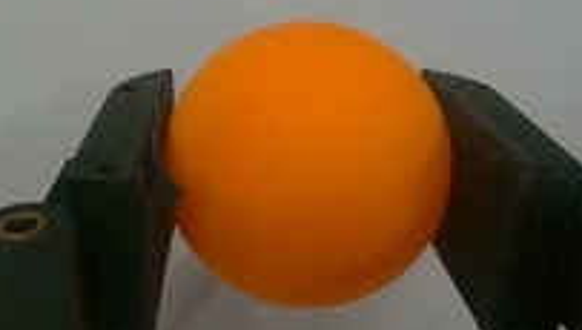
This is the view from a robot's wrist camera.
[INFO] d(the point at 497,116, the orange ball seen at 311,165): 1.1 inches.
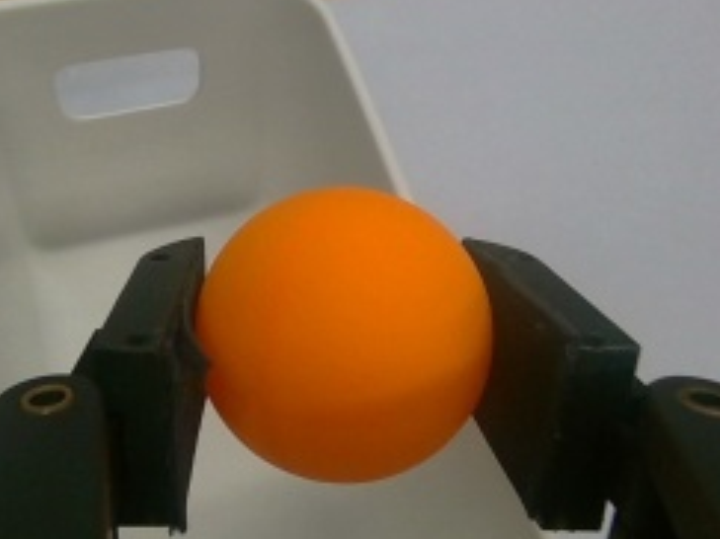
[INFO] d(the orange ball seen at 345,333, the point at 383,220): 0.8 inches.
